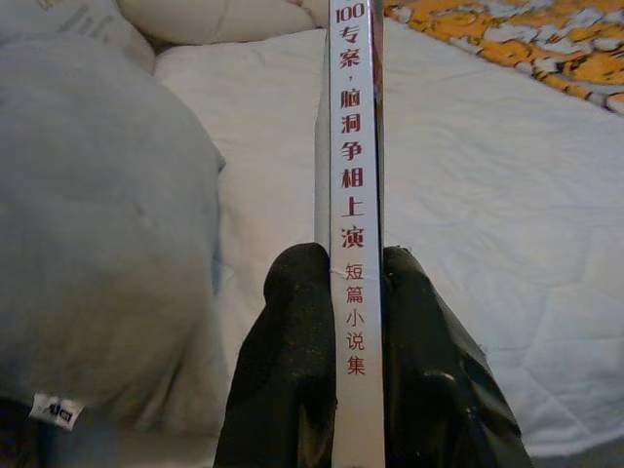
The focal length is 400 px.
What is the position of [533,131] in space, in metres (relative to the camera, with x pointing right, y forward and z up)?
(0.328, 0.590, 0.156)

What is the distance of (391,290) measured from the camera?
76mm

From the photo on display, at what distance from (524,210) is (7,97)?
1.551 feet

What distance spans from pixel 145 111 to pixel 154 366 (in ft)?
0.732

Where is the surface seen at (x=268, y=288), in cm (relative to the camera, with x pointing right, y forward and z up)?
(-0.9, 8.1, -1.1)

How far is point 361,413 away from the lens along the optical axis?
0.067 m

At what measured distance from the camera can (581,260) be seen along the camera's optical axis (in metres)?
0.385

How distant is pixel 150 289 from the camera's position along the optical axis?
0.722ft

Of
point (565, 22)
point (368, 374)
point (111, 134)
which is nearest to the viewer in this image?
point (368, 374)

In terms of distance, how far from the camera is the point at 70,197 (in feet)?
0.699

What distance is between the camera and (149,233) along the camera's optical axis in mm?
243

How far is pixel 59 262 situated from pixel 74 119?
11.2 centimetres

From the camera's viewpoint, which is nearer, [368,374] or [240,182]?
[368,374]

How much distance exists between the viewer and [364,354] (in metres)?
0.070

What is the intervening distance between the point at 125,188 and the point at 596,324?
39.2cm

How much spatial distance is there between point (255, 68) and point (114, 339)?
2.571 ft

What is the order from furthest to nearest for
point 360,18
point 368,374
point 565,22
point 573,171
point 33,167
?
point 565,22, point 573,171, point 33,167, point 360,18, point 368,374

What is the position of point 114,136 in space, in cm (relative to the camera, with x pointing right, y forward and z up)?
(-13.9, 27.4, 6.9)

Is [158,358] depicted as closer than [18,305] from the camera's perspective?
No

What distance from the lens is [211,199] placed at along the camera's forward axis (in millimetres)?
381

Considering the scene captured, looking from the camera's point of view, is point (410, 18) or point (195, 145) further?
point (410, 18)

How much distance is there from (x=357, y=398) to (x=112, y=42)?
2.873ft

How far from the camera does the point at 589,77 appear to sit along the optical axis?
0.706 meters
